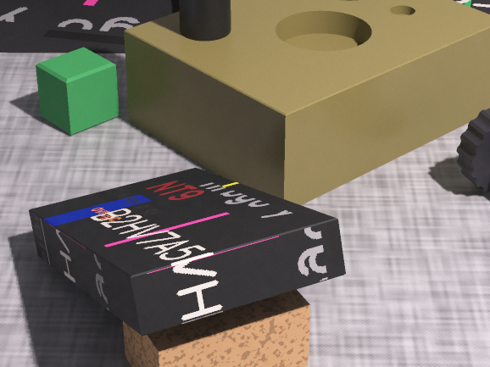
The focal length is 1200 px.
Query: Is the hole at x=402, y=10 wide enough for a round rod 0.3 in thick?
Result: yes
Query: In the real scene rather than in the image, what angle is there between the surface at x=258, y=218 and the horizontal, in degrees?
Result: 20
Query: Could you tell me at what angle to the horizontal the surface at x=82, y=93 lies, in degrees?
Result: 90
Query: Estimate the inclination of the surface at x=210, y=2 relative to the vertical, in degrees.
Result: 0
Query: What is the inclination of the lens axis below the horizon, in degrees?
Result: 32
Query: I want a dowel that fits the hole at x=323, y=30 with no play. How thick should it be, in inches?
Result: 1.7
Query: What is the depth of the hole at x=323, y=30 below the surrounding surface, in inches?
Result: 0.5
